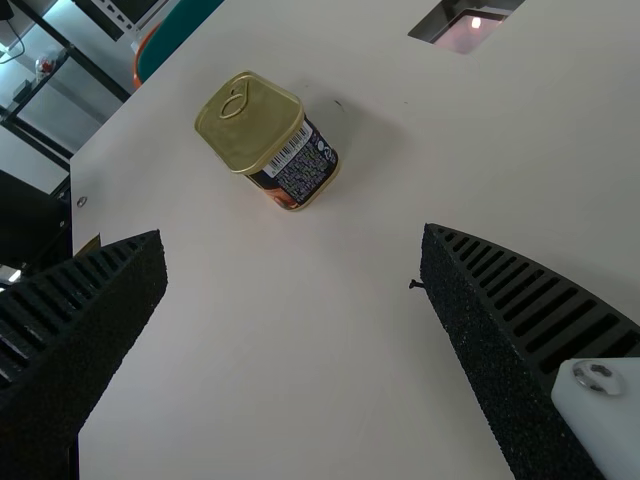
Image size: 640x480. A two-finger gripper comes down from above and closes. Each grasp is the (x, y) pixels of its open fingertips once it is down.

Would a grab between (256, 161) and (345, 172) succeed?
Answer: No

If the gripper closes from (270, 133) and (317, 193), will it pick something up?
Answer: No

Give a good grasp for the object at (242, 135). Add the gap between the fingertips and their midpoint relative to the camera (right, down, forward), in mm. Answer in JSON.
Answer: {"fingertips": [[231, 189], [311, 103]], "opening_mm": 81, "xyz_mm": [-34, -64, 270]}

